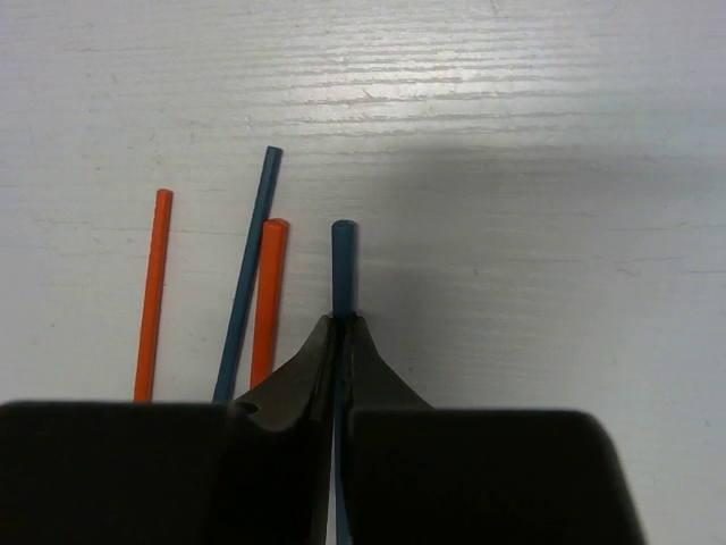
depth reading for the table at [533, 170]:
13 cm
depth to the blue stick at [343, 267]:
14 cm
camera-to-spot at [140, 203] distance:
15 cm
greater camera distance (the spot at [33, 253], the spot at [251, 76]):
the spot at [33, 253]
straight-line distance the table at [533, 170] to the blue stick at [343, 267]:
6 cm
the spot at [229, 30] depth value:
13 cm
